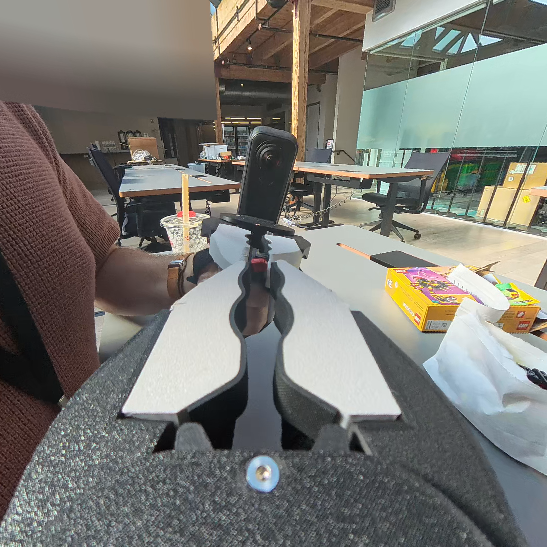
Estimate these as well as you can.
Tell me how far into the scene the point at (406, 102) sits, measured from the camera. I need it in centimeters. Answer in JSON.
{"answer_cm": 439.2}
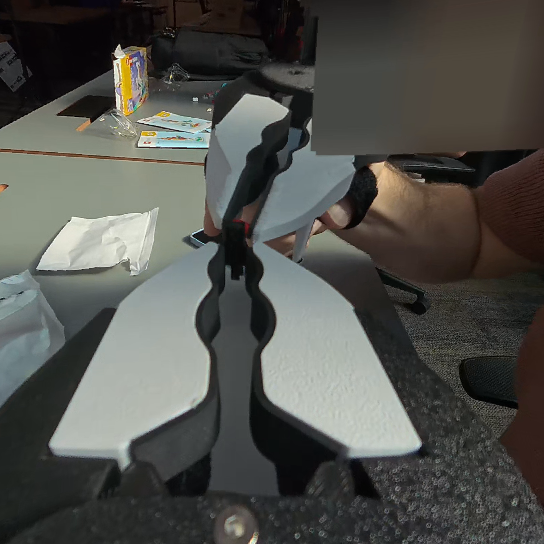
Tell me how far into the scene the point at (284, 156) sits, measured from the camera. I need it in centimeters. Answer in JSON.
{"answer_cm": 19.6}
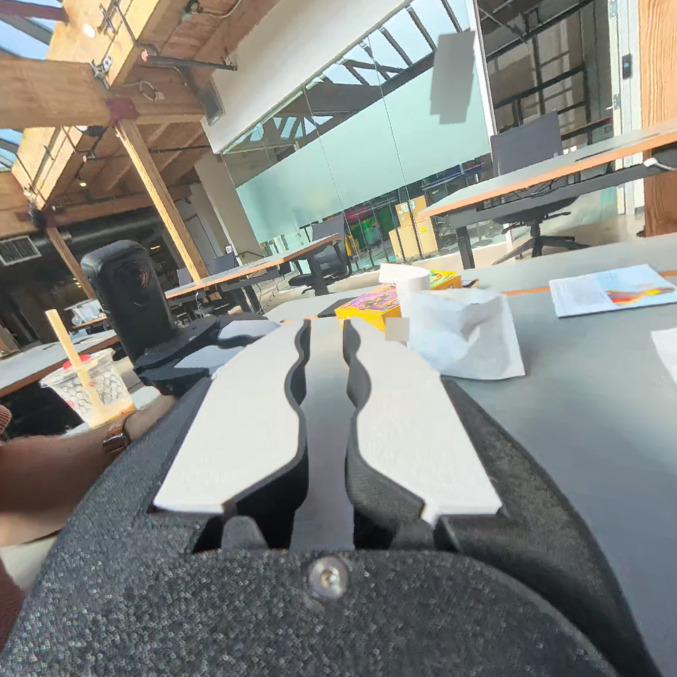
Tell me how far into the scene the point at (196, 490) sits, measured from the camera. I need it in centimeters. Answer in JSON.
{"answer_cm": 6.3}
